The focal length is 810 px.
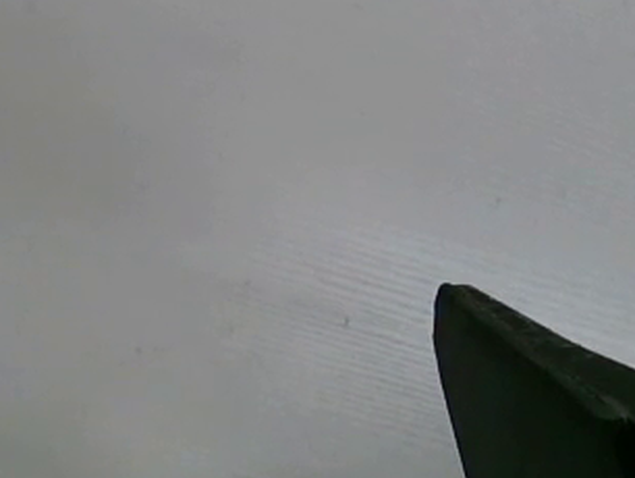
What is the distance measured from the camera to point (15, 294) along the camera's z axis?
1.088ft

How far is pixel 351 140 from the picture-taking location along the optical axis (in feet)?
1.254

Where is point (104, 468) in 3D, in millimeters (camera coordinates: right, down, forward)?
(-87, 94, 326)

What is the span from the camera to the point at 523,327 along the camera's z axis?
12.1cm

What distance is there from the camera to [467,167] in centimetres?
39.3

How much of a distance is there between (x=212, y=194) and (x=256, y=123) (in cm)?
4.0

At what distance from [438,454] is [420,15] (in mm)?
207

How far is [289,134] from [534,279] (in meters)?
0.131

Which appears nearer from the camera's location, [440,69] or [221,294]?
[221,294]

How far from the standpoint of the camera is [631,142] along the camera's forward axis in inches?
16.39

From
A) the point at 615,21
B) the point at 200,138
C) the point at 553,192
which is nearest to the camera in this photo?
the point at 200,138

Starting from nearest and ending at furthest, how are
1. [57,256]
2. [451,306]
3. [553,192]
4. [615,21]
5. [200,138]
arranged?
[451,306]
[57,256]
[200,138]
[553,192]
[615,21]

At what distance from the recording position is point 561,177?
40.3cm

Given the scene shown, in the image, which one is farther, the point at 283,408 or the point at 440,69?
the point at 440,69

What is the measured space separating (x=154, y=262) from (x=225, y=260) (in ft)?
0.102

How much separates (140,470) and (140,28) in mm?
198

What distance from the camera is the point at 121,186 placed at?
352 mm

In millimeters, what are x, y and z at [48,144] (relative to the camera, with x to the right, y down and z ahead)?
(-119, -42, 348)

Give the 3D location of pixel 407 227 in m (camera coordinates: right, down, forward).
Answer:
(0.040, -0.006, 0.380)

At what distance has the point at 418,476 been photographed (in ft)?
1.171

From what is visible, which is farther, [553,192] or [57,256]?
[553,192]

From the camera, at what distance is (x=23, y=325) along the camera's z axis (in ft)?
1.082

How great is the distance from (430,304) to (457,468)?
0.234ft
